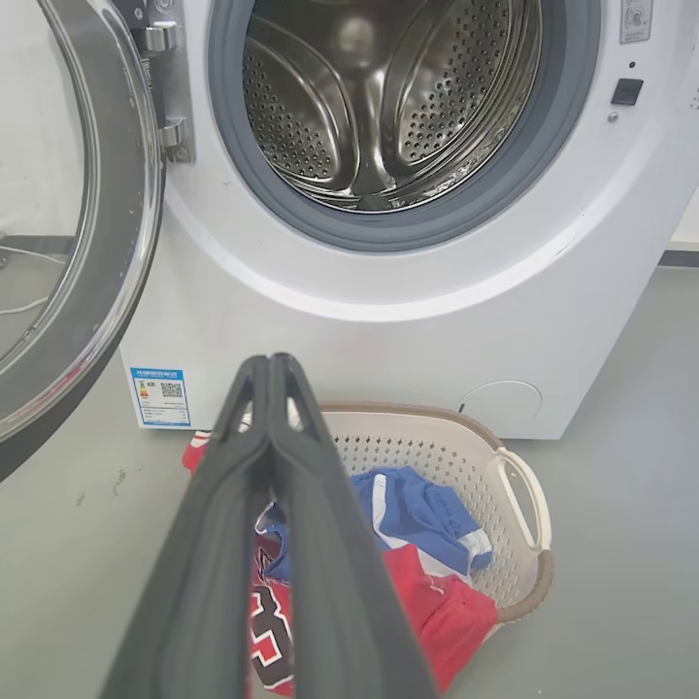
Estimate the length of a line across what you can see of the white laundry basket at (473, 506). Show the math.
Real size ≈ 24.5 cm
Edges: (377, 404), (549, 587)
Size in pixels = √((549 − 377)² + (587 − 404)²) = 251 px
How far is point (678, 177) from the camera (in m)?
0.444
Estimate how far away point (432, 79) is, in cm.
75.4
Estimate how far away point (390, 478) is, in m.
0.576
